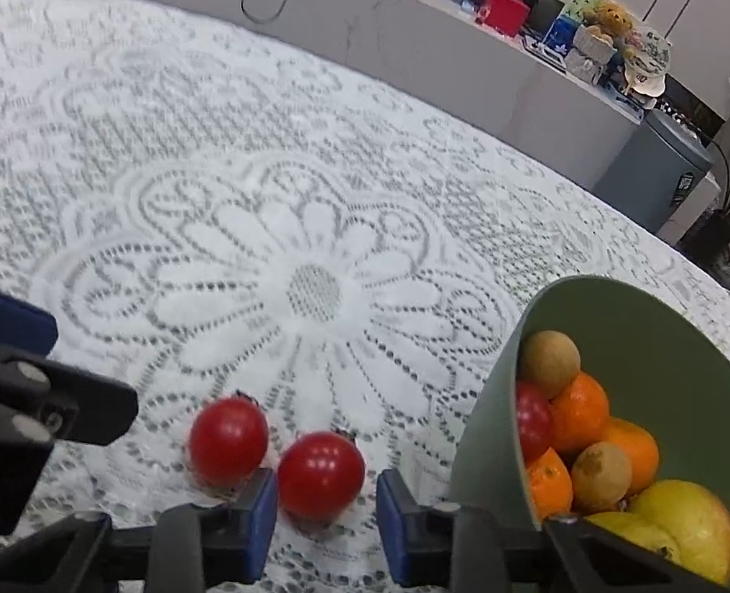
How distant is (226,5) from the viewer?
1.51m

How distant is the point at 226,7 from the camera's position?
151.6 centimetres

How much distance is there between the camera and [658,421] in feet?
0.84

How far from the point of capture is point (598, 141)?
1.60 meters

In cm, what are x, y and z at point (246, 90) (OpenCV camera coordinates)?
(-8.9, -16.0, 38.8)

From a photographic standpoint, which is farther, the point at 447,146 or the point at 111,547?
the point at 447,146

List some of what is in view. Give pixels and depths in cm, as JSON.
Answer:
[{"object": "green bowl", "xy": [660, 359], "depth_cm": 24.5}]

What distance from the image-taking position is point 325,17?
4.952 ft

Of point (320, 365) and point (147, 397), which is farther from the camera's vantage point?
point (320, 365)

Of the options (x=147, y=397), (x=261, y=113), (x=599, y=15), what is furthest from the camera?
(x=599, y=15)

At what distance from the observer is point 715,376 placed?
9.27 inches

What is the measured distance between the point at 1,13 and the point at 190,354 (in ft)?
1.40

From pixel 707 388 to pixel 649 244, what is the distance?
0.32 m

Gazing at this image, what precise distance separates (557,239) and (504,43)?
51.48 inches

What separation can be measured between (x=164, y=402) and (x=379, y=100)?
35.9cm

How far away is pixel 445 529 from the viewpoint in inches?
3.95

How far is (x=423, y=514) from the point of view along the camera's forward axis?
105mm

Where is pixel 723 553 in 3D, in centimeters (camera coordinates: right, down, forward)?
(15.8, 10.4, 17.4)
